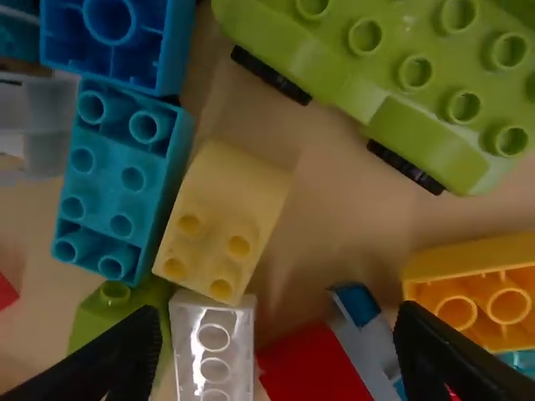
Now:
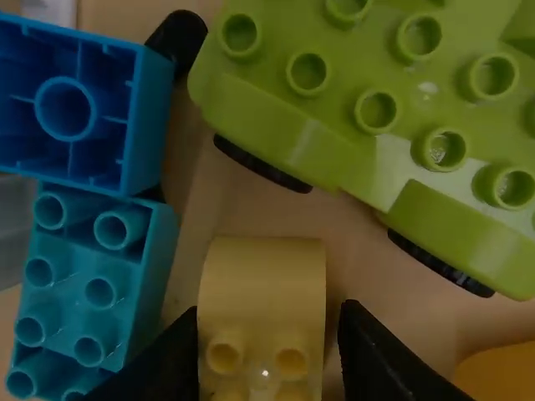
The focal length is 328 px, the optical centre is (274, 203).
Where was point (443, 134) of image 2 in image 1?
[416, 61]
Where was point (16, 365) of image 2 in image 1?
[61, 236]
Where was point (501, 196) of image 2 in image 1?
[455, 113]
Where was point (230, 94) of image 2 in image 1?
[250, 13]
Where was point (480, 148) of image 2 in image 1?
[443, 73]
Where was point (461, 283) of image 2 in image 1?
[417, 179]
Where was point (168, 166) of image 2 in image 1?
[186, 81]
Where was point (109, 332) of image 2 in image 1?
[138, 214]
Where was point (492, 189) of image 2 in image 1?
[449, 107]
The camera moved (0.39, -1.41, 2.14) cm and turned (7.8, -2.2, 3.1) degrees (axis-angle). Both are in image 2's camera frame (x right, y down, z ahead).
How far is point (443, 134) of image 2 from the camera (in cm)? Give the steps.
In image 1: (416, 61)
Lens distortion: small
With the camera's turn undone = (416, 61) rotated by (-7.8, 2.2, -3.1) degrees = (417, 102)
Shift in y = 102 − 134 = -32 px
Pixels from centre = 102 − 203 = -101 px
Depth = (focal length × move down − pixels from centre × move ahead) ÷ shift = (328 × (-1.41) − (-101) × 2.14) ÷ (-32) = (-462.48 − (-216.14)) ÷ (-32) = -246.34 ÷ (-32) = 7.7 cm
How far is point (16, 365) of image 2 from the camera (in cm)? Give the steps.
In image 1: (61, 236)
Lens distortion: small
With the camera's turn undone = (61, 236) rotated by (-7.8, 2.2, -3.1) degrees = (77, 292)
Shift in y = 292 − 365 = -73 px
Pixels from centre = 292 − 203 = 89 px
Depth = (focal length × move down − pixels from centre × move ahead) ÷ shift = (328 × (-1.41) − 89 × 2.14) ÷ (-73) = (-462.48 − 190.46) ÷ (-73) = -652.94 ÷ (-73) = 8.9 cm
